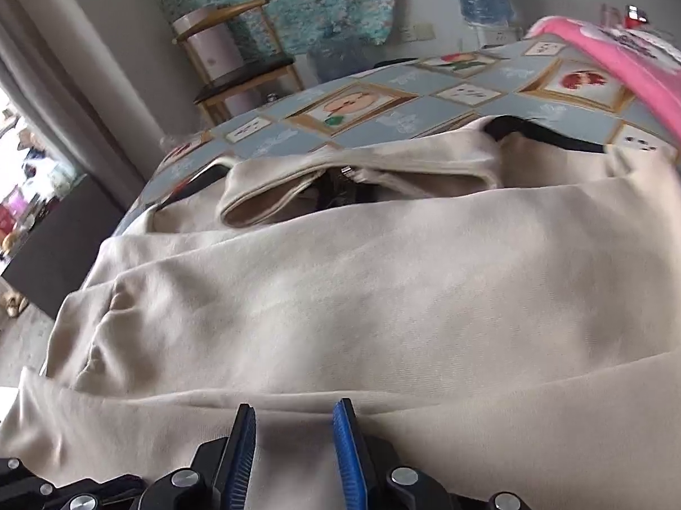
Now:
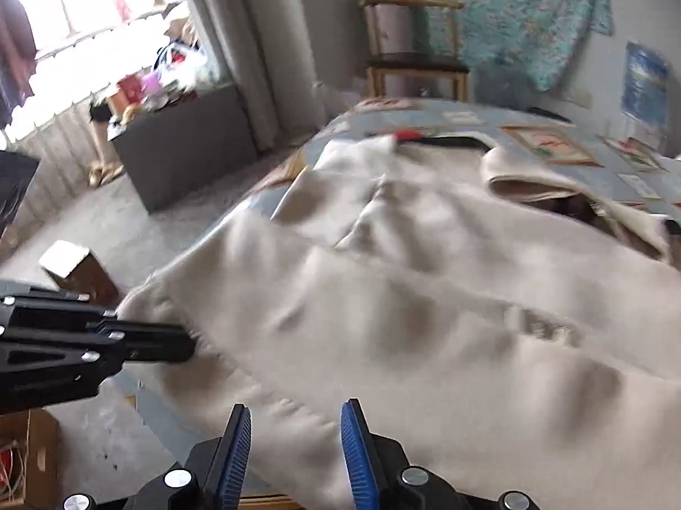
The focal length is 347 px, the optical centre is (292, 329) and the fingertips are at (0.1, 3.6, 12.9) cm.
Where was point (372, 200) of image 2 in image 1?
[106, 314]
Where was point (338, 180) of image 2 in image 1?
[87, 299]
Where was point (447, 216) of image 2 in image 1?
[166, 297]
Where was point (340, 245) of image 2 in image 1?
[73, 390]
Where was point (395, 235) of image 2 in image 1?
[117, 353]
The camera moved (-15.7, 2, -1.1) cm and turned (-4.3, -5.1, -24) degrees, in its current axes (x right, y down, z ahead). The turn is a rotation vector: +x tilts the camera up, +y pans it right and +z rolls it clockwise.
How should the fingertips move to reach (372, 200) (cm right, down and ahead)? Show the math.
In image 1: (106, 314)
Lens distortion: too large to triangulate
Depth ≈ 24.5 cm
Right of the camera ≈ 6.1 cm
Down from the camera ≈ -9.8 cm
Offset = (right, down, depth) − fingertips = (6.1, -9.8, 24.5) − (0.1, 3.6, 12.9) = (6.0, -13.4, 11.6) cm
Between the fingers? no
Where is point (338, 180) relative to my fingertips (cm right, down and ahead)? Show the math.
In image 1: (87, 299)
Lens distortion: too large to triangulate
Depth ≈ 26.9 cm
Right of the camera ≈ 3.8 cm
Down from the camera ≈ -12.5 cm
Offset = (right, down, depth) − fingertips = (3.8, -12.5, 26.9) − (0.1, 3.6, 12.9) = (3.7, -16.1, 14.0) cm
Between the fingers? no
